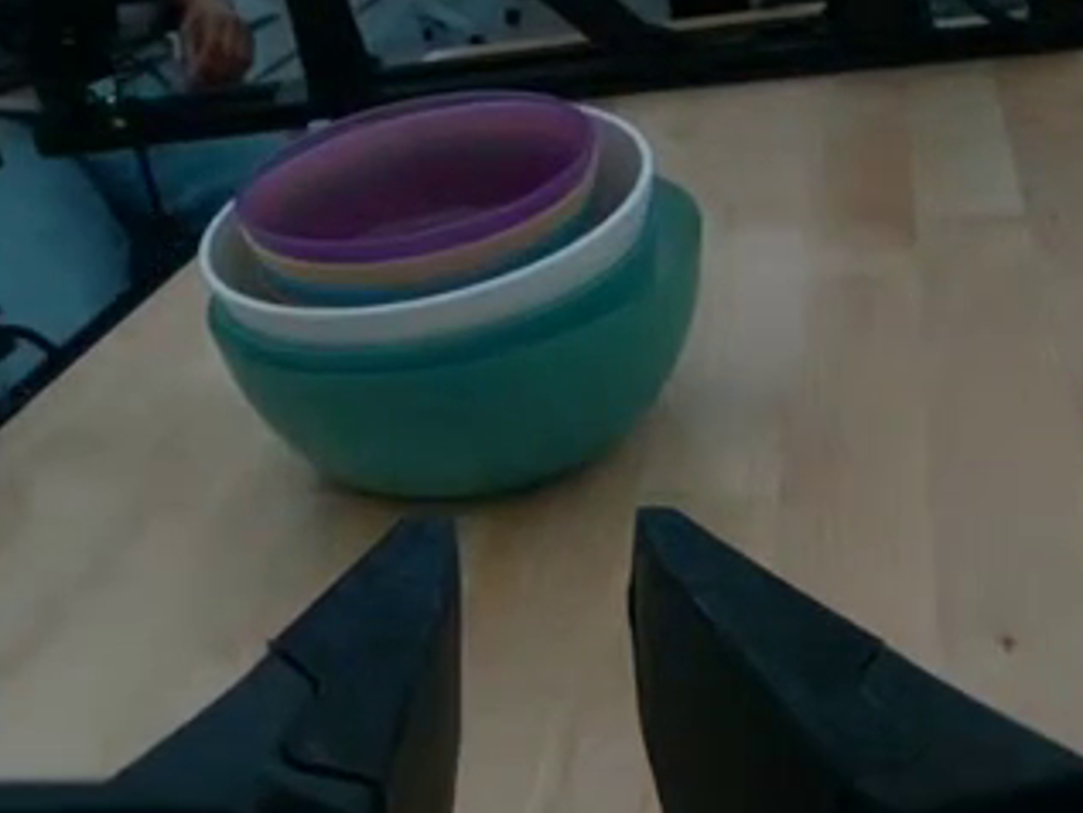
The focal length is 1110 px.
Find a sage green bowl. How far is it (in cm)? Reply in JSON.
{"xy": [466, 415], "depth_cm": 32.7}
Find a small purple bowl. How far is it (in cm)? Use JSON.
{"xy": [428, 172], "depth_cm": 41.4}
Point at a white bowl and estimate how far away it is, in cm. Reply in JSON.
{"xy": [548, 278], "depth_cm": 30.7}
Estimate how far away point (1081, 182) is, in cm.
48.0
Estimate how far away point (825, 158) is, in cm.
56.0
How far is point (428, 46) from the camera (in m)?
0.895
